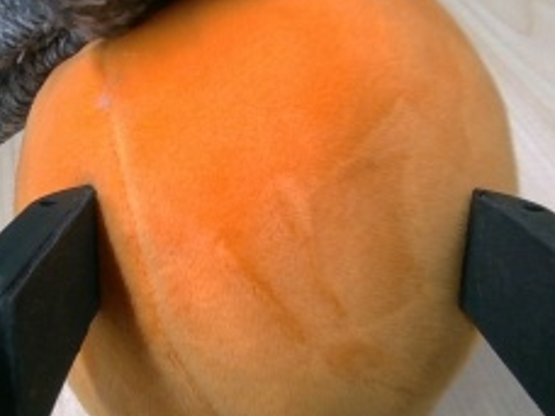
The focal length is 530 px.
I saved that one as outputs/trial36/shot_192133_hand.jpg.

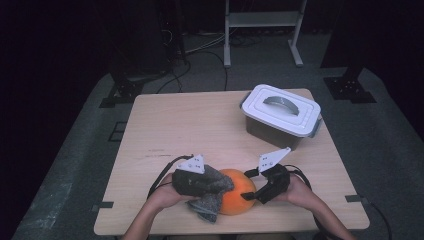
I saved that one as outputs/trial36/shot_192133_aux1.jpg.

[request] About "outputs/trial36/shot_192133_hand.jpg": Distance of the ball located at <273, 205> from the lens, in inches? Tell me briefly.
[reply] Approximately 3.8 inches.
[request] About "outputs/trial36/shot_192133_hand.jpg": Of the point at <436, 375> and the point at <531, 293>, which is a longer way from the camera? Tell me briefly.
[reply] Looks like the point at <436, 375>.
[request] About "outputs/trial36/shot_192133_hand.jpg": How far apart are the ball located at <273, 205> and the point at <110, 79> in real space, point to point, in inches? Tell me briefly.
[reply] I get 1.8 inches.
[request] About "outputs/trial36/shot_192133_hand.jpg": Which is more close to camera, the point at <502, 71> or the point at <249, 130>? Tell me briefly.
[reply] Should be the point at <249, 130>.
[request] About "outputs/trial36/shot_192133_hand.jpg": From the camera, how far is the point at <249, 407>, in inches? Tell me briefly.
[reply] Approximately 3.9 inches.
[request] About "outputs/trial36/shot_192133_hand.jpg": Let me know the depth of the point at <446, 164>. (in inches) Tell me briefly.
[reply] 3.6 inches, roughly.
